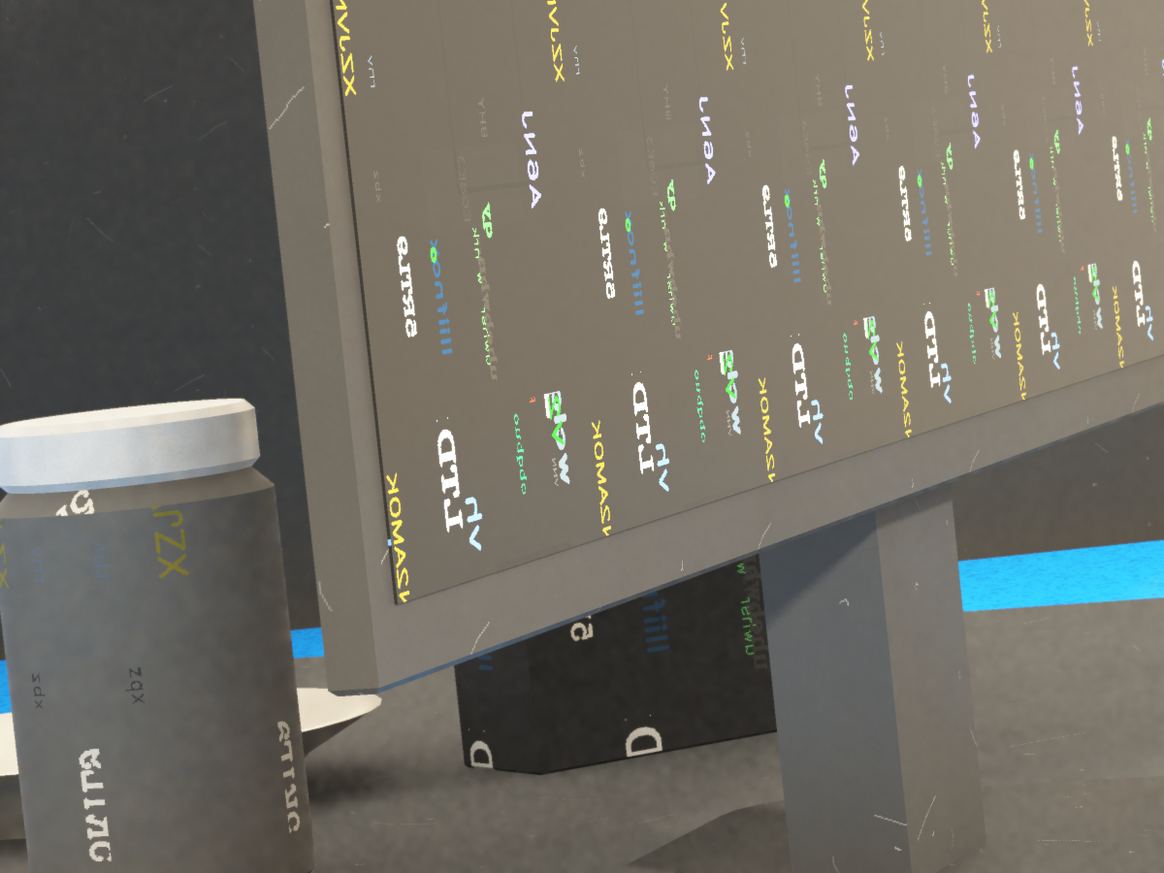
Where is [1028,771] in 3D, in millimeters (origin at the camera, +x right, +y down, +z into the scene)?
(109, 82, 1200)

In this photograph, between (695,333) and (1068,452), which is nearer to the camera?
(695,333)

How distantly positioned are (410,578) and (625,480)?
96 mm

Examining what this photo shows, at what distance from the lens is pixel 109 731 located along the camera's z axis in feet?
3.575

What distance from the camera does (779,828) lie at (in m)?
1.076

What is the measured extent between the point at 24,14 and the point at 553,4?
1.074 meters

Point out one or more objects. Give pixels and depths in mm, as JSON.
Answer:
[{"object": "jar", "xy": [150, 644], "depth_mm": 1088}]

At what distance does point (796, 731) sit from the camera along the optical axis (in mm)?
981

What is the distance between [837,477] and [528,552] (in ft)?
0.540

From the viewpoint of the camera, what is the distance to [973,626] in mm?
1550

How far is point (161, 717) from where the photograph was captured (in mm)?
1089

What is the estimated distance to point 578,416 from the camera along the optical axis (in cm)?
79.0

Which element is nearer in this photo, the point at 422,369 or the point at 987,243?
the point at 422,369

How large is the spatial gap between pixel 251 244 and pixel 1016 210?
828 millimetres

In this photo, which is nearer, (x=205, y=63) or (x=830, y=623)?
(x=830, y=623)

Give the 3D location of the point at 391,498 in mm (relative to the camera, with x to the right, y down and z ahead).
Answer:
(-28, 9, 714)

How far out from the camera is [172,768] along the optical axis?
3.575 feet

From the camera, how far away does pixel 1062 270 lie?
1.083m
